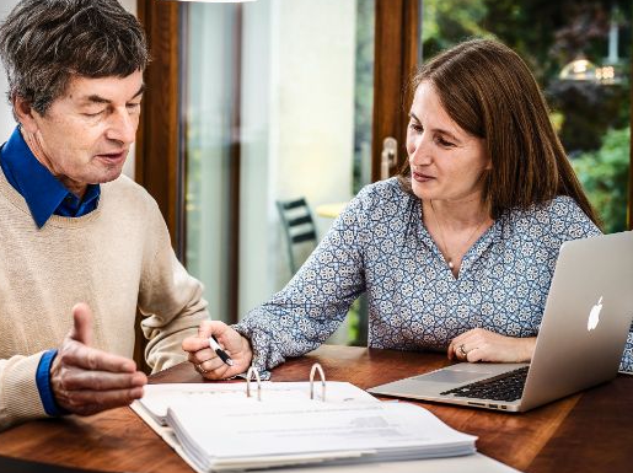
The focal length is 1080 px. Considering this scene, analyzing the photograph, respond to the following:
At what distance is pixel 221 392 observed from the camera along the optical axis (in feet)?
5.06

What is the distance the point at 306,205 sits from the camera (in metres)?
3.83

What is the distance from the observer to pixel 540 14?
5365 mm

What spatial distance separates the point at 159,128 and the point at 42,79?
2.10 m

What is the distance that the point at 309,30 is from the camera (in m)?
3.74

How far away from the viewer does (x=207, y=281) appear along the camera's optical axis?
3.98 meters

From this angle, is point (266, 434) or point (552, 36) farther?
point (552, 36)

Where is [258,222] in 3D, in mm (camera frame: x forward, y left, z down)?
(3938, 212, -50)

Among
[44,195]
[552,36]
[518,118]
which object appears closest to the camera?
[44,195]

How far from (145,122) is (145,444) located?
2646 millimetres

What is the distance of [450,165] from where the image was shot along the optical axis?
2.09 meters

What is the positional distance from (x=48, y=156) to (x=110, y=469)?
75 cm

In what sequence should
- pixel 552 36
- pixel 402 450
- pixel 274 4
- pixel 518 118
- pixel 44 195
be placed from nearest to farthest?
pixel 402 450 → pixel 44 195 → pixel 518 118 → pixel 274 4 → pixel 552 36

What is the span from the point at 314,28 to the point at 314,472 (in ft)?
8.88

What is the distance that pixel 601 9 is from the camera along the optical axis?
5.00m

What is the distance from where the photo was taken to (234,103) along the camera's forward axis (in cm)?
388

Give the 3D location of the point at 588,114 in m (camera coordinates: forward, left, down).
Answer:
(4.60, -1.16, -0.52)

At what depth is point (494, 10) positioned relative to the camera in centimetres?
537

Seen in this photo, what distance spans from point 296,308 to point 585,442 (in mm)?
776

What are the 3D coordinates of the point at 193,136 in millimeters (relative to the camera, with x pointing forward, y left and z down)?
(3910, 448, -363)

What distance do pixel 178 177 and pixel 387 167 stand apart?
32.0 inches

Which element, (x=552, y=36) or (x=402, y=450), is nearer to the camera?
(x=402, y=450)

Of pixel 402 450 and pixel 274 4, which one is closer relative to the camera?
pixel 402 450
